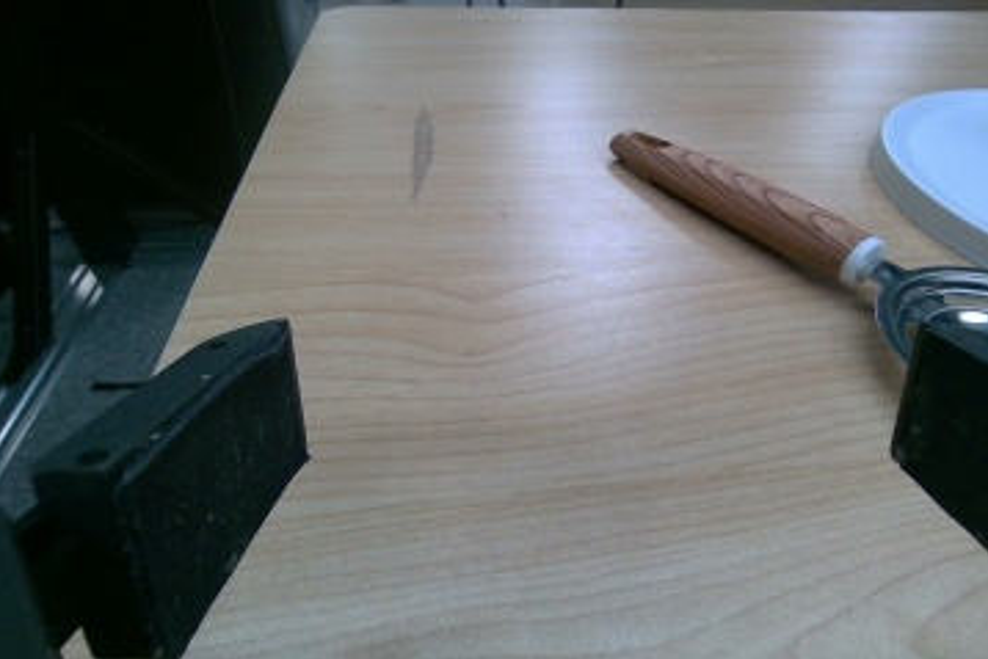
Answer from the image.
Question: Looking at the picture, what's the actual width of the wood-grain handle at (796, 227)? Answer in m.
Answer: 0.019 meters.

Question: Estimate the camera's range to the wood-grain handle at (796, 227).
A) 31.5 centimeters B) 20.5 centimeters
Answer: B

